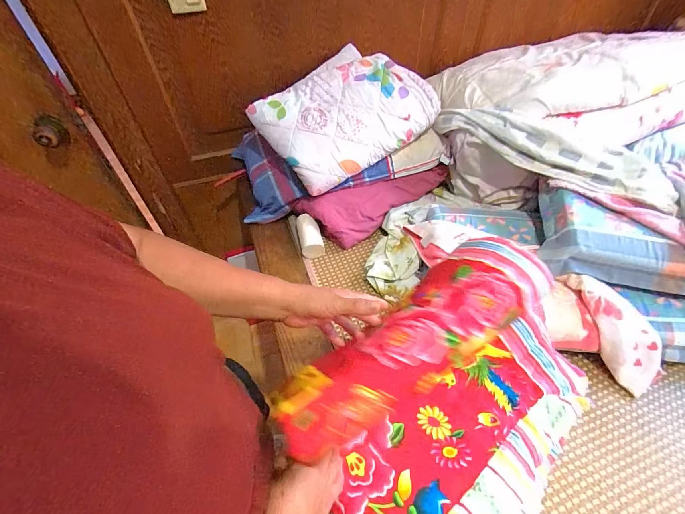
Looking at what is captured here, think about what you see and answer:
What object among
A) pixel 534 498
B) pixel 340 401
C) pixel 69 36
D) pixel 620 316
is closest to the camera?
pixel 340 401

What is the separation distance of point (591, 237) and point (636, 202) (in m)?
0.143

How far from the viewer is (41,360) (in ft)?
0.540

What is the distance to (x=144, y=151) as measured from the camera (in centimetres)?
101.5

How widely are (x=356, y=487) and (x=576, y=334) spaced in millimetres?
499

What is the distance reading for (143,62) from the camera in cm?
86.8

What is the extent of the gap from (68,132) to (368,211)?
2.729 feet

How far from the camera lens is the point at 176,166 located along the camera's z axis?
108.3 cm

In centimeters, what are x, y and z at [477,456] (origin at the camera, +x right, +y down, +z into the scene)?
(19.8, 29.1, 46.7)

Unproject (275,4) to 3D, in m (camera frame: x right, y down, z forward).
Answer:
(-0.187, -0.709, 0.900)

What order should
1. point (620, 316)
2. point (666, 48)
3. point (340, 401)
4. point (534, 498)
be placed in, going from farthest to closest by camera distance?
point (666, 48) → point (620, 316) → point (534, 498) → point (340, 401)

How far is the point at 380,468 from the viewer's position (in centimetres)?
45.5

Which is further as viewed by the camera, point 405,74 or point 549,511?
point 405,74

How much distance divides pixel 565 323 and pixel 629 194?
1.020 ft

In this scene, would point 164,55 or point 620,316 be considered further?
point 164,55

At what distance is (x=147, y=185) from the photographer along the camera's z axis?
107.0 cm

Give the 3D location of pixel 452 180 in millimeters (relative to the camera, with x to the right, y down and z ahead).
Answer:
(340, -237, 985)

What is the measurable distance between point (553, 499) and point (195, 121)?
50.09 inches

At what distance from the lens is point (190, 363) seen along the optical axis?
0.257 m

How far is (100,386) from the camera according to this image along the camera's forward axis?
0.186 meters

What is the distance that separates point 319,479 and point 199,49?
1.051 meters

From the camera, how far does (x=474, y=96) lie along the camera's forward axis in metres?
0.881

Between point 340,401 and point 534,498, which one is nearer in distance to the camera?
point 340,401
